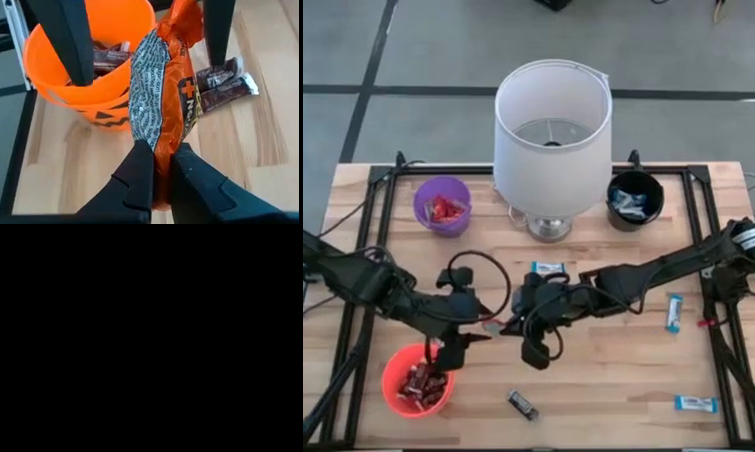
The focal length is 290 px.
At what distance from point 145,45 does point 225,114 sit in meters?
0.25

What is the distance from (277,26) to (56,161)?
13.33 inches

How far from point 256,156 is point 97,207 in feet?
0.88

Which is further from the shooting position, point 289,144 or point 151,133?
point 289,144

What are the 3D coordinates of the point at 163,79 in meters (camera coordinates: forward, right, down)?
(0.096, 0.005, -0.011)

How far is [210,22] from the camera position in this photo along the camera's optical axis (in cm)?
9.0

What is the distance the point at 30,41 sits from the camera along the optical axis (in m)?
0.31

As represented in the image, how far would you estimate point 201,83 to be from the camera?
34.8cm

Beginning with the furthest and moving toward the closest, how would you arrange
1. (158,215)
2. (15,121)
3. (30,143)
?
(15,121)
(30,143)
(158,215)

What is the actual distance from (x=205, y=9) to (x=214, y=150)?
0.798 feet

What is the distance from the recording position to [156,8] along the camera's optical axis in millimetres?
456

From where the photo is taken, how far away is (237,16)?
0.41m

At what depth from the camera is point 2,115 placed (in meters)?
1.66

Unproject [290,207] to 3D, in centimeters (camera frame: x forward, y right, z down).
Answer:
(26.6, 13.0, 8.7)

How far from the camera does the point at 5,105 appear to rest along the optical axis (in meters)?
1.70

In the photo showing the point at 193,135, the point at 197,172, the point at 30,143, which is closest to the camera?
the point at 197,172

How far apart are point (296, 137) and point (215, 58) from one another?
0.25 meters

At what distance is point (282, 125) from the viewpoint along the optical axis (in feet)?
1.01

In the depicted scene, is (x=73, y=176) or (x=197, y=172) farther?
(x=73, y=176)

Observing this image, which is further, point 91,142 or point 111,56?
point 91,142

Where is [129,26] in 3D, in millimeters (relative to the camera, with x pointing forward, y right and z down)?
(341, -24, -102)

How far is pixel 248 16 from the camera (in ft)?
1.33

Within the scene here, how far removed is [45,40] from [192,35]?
0.895 feet
